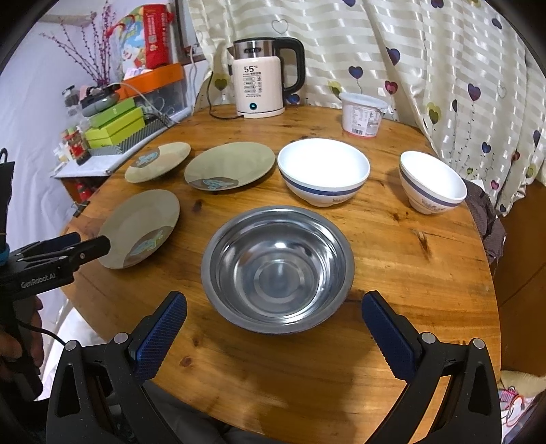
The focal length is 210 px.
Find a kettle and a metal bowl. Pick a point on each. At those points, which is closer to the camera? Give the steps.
Kettle: at (261, 85), depth ~ 45.6 cm
Metal bowl: at (278, 268), depth ~ 20.9 cm
Comparison: 20.9 < 45.6
Closer: metal bowl
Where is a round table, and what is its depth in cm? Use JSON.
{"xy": [392, 260], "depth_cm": 20.8}
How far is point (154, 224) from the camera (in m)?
0.263
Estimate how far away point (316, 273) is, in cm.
19.9
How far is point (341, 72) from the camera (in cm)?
50.6
